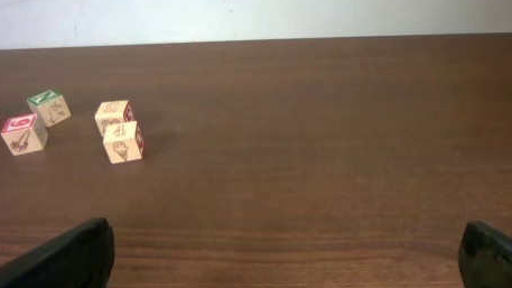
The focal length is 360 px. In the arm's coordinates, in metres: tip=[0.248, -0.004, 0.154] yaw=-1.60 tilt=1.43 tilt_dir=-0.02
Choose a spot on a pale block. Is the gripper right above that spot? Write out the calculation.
Pale block: at (122, 138)
Going straight down, the gripper lands: below the image
Error right in the image ≈ -0.168 m
Error up in the image ≈ 0.221 m
Image right, in the arm's axes = (cos(yaw), sin(yaw)) = (cos(-1.60), sin(-1.60)) = (-0.029, -1.000)
Image up, in the arm's axes = (-sin(yaw), cos(yaw)) = (1.000, -0.029)
Move = error right × image right + error up × image up = -0.168 × (-0.029, -1.000) + 0.221 × (1.000, -0.029) = (0.226, 0.162) m
Target = tip + move = (0.248, -0.004) + (0.226, 0.162) = (0.474, 0.158) m
Distance to move = √(0.226² + 0.162²) = 0.278 m
Lined up (within 0.02 m)? 0.278 ≥ 0.02, so no
